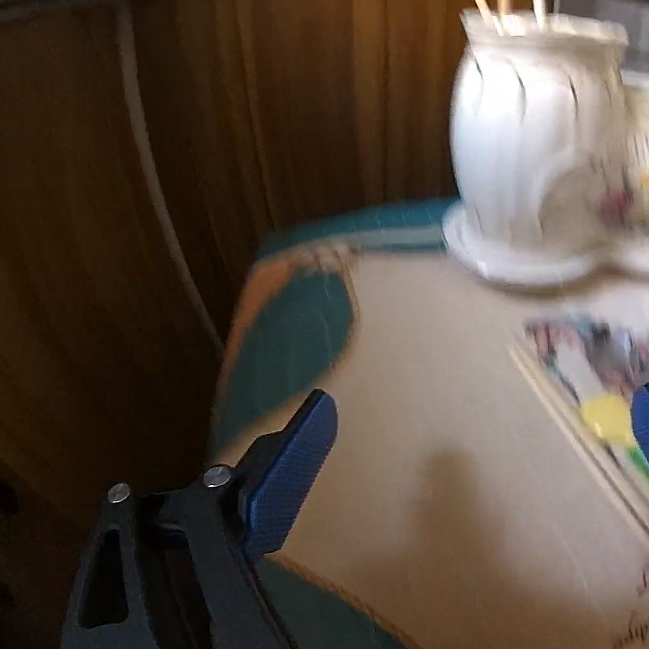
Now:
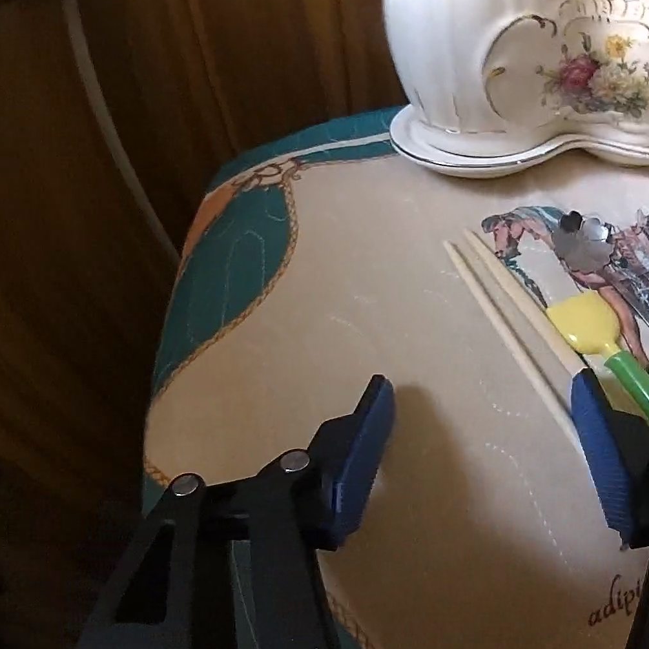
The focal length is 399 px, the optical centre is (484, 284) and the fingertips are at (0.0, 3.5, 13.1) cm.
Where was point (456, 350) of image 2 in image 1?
[503, 435]
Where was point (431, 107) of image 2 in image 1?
[488, 223]
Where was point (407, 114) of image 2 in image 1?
[458, 217]
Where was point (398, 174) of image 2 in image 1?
[449, 275]
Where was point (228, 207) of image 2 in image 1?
[287, 288]
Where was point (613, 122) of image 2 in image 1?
[639, 243]
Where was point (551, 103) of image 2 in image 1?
[591, 227]
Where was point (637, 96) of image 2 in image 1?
out of view
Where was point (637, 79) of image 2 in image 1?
out of view
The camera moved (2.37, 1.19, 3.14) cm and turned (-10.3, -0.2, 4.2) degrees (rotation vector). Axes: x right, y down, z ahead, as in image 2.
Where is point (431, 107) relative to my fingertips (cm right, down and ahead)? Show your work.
Same point in image 1: (488, 223)
Lens distortion: too large to triangulate
Estimated depth ≈ 17.2 cm
Right of the camera ≈ -2.5 cm
Down from the camera ≈ -8.3 cm
Offset = (right, down, depth) − fingertips = (-2.5, -8.3, 17.2) − (0.0, 3.5, 13.1) = (-2.5, -11.8, 4.1) cm
Between the fingers? no
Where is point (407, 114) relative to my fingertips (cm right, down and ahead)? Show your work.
Same point in image 1: (458, 217)
Lens distortion: too large to triangulate
Estimated depth ≈ 21.5 cm
Right of the camera ≈ -4.5 cm
Down from the camera ≈ -9.9 cm
Offset = (right, down, depth) − fingertips = (-4.5, -9.9, 21.5) − (0.0, 3.5, 13.1) = (-4.5, -13.4, 8.4) cm
Between the fingers? no
